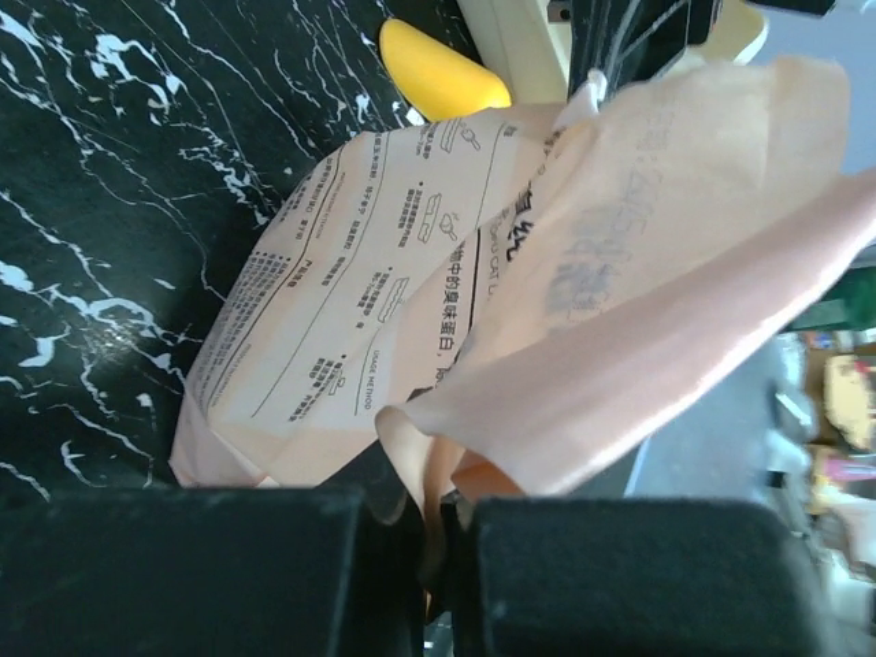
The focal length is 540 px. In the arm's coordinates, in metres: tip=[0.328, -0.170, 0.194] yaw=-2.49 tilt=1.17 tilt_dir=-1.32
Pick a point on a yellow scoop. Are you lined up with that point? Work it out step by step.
Yellow scoop: at (442, 82)
Spot straight below the gripper: (433, 402)
Offset right in the picture ≈ 0.142 m
Offset up in the picture ≈ 0.235 m
Picture right, in the arm's axes = (cos(yaw), sin(yaw)) = (cos(-2.49), sin(-2.49)) = (-0.795, -0.606)
Picture up, in the arm's axes = (-sin(yaw), cos(yaw)) = (0.606, -0.795)
Move = offset right × picture right + offset up × picture up = 0.142 × (-0.795, -0.606) + 0.235 × (0.606, -0.795) = (0.030, -0.273) m
Target = tip + move = (0.328, -0.170) + (0.030, -0.273) = (0.358, -0.443) m
Length of the move = √(0.030² + (-0.273)²) = 0.275 m
Lined up (within 0.02 m)? 0.275 ≥ 0.02, so no
